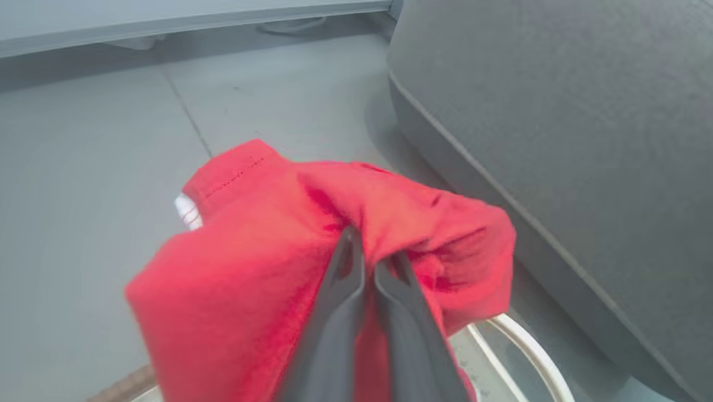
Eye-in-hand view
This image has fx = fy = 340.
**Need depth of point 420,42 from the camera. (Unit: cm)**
About 37.5 centimetres.

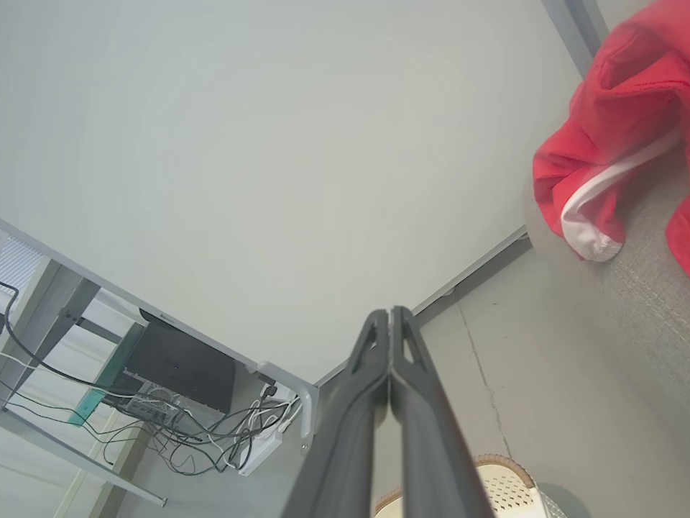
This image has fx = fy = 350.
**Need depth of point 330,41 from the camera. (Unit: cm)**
About 59.0 centimetres.

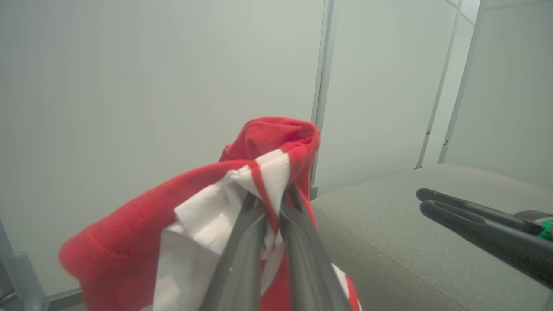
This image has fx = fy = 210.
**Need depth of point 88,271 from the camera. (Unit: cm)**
About 8.2 centimetres.

